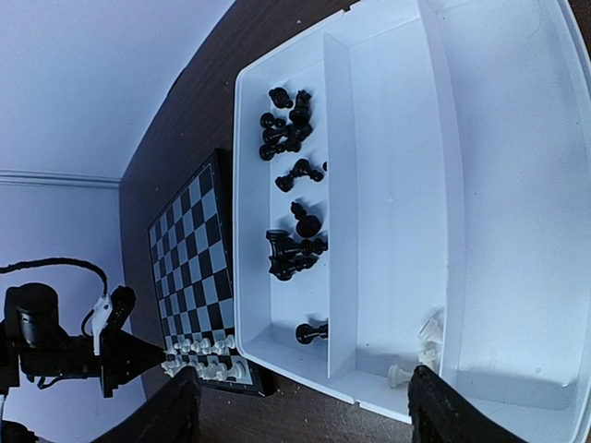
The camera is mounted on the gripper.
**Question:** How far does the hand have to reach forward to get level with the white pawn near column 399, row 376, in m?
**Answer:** 0.064

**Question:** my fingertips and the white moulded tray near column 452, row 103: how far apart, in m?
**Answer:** 0.176

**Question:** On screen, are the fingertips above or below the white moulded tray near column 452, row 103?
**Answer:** below

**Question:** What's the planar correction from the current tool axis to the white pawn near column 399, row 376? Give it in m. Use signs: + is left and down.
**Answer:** -0.064, 0.082

